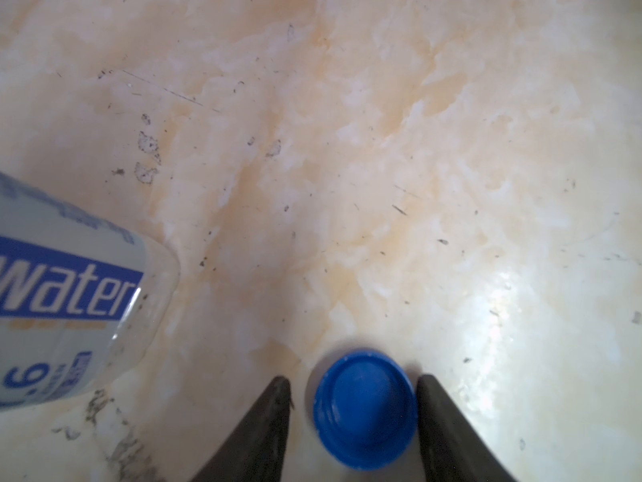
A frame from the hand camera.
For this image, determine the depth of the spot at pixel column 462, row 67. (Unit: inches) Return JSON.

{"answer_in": 4.6}

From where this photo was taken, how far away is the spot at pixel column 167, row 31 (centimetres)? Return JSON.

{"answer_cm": 16.4}

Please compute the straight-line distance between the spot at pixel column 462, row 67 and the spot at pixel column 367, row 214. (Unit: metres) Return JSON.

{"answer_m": 0.080}

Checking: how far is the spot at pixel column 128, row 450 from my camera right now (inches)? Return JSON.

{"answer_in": 4.3}

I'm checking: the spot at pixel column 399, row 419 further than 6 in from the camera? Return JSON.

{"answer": false}

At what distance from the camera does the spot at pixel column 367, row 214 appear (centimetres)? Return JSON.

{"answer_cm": 11.0}

